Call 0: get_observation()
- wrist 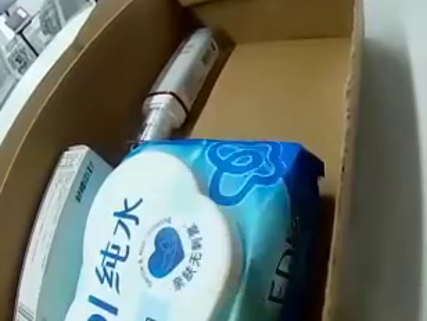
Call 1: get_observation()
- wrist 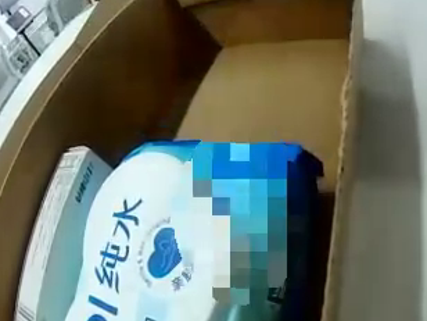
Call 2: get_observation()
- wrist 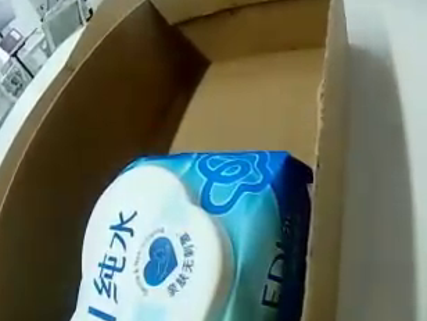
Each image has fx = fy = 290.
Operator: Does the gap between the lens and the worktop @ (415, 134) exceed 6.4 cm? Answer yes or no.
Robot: Yes.
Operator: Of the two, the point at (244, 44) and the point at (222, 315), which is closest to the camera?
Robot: The point at (222, 315).
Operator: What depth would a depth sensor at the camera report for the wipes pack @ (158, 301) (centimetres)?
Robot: 8.2 cm.
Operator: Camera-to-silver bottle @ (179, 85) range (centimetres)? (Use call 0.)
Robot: 20.1 cm.
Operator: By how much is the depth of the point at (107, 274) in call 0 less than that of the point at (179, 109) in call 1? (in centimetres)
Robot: 13.1 cm.
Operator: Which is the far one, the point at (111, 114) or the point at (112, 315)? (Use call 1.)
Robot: The point at (111, 114).
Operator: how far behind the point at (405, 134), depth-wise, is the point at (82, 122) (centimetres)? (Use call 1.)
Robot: 2.6 cm.
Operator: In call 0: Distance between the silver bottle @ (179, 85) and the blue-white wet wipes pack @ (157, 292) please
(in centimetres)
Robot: 14.9 cm.
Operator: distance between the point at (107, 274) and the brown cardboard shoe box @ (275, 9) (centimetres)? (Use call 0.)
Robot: 20.5 cm.
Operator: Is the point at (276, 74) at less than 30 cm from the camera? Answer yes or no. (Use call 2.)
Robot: Yes.
